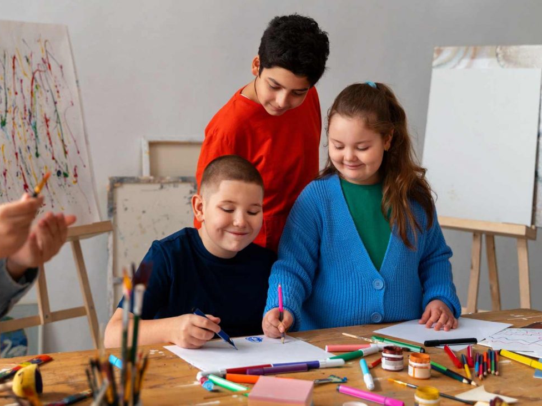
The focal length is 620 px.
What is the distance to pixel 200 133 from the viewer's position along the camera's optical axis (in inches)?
115

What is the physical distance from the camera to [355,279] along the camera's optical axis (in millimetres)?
1566

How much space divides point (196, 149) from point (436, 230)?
150 centimetres

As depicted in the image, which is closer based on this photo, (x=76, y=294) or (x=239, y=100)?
(x=239, y=100)

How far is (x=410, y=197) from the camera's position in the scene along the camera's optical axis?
1.68m

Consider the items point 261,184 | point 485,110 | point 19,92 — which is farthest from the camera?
point 485,110

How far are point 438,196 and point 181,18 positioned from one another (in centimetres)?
142

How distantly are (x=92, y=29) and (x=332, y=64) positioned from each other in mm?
1192

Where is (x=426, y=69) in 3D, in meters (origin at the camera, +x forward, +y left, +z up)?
(3.36, -0.84, 0.72)

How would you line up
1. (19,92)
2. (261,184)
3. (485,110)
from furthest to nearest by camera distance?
(485,110) > (19,92) > (261,184)

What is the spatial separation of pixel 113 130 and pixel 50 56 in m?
0.61

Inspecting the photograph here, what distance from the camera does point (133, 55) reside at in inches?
110

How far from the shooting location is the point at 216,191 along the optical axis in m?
1.48

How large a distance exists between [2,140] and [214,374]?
138cm

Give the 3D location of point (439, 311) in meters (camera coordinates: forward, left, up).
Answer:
(1.52, -0.41, -0.27)

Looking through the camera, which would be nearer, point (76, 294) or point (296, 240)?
point (296, 240)

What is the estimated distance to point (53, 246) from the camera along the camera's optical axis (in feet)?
2.81

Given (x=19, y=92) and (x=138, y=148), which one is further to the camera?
(x=138, y=148)

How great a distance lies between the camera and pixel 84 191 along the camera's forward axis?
226 centimetres

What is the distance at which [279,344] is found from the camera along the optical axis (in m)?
1.29

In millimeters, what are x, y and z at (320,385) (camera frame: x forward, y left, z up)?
(1059, -85, -312)

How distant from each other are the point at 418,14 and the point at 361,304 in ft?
7.34

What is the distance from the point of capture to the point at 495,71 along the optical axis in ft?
8.42
